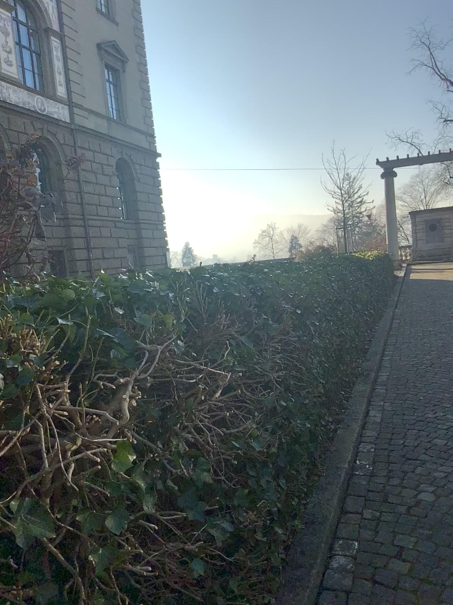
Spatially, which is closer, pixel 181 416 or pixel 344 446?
pixel 181 416

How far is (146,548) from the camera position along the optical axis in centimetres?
137

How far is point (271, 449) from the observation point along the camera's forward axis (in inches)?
89.8

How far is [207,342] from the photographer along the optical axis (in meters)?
2.13

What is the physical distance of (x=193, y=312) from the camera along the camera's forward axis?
212cm

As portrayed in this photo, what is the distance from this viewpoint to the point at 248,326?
2.48 m

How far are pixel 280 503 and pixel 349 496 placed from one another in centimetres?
85

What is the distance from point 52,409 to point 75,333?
0.24 meters

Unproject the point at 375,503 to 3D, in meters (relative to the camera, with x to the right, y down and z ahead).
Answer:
(0.89, 1.24, 2.99)

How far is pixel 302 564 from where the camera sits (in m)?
2.36

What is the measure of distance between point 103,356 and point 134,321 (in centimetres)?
25

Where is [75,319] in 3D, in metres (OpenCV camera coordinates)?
(-0.40, 0.06, 1.32)

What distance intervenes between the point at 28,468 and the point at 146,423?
0.45 metres

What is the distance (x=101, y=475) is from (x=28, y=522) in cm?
32

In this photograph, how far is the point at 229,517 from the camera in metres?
1.86

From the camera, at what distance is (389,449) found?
12.3 ft

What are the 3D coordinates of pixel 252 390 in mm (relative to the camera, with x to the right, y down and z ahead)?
(126, 439, 2340)

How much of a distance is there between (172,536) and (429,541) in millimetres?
1707

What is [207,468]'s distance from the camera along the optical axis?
69.7 inches
